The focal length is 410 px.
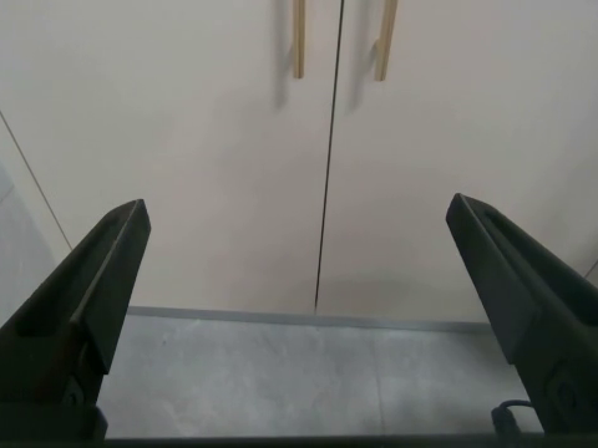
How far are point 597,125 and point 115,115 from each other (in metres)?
0.519

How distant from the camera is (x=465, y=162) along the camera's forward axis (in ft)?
1.583

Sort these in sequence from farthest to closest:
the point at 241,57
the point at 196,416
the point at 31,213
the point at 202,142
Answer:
the point at 196,416, the point at 31,213, the point at 202,142, the point at 241,57

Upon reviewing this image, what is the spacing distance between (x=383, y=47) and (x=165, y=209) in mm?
334

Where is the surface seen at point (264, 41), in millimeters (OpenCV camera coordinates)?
(-33, -175, 387)

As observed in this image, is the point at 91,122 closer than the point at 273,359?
Yes

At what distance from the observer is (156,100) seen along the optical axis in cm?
42.8

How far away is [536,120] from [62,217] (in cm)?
59.8

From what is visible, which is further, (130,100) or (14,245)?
(14,245)

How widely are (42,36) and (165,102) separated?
0.129m

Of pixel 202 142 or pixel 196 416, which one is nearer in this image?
pixel 202 142

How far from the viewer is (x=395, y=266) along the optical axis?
613 millimetres

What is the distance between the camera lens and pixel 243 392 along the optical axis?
715 millimetres

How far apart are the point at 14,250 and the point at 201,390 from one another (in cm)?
38.7

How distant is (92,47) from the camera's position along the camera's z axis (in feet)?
1.278

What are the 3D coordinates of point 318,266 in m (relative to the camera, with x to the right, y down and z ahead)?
(0.028, 0.064, 0.617)

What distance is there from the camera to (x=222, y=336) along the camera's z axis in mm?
790

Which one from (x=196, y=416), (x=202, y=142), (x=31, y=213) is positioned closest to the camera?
(x=202, y=142)

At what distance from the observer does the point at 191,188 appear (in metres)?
0.511

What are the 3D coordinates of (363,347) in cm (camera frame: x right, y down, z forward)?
(12.1, 23.8, 78.6)

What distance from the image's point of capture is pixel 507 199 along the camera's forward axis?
0.521m

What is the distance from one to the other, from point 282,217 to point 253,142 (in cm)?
12.0

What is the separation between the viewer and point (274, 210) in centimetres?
53.8
